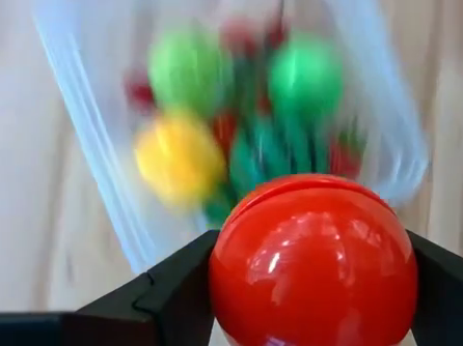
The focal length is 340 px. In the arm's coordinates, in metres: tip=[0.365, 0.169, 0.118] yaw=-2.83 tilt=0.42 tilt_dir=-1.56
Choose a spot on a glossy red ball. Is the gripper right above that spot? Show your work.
Glossy red ball: pixel (310, 271)
Spot straight below the gripper: (314, 248)
Offset right in the image: about -0.010 m
Offset up in the image: about -0.001 m
Image right, in the arm's axes = (cos(yaw), sin(yaw)) = (cos(-2.83), sin(-2.83)) = (-0.952, -0.307)
Image up, in the arm's axes = (-sin(yaw), cos(yaw)) = (0.307, -0.952)
Move = offset right * image right + offset up * image up = -0.010 * (-0.952, -0.307) + (-0.001) * (0.307, -0.952) = (0.009, 0.004) m
Goal = tip + move = (0.365, 0.169) + (0.009, 0.004) = (0.374, 0.173) m
Length of the move = sqrt(0.009^2 + 0.004^2) = 0.010 m
Lined up (within 0.02 m)? 0.010 < 0.02, so yes
